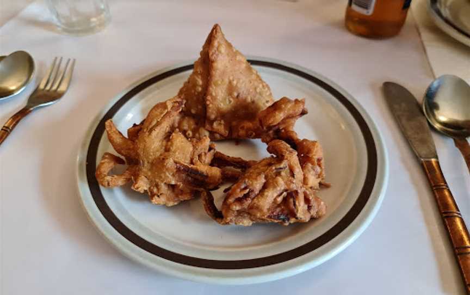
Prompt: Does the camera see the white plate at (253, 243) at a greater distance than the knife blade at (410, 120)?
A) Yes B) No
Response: B

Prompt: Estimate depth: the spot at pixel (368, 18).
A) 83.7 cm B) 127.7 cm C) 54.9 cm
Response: C

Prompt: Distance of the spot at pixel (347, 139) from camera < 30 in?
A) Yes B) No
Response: A

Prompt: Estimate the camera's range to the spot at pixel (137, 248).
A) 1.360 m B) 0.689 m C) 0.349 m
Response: C

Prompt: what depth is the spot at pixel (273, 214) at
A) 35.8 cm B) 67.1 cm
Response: A

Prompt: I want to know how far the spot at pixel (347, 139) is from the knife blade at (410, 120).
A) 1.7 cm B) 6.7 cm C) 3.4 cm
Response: B

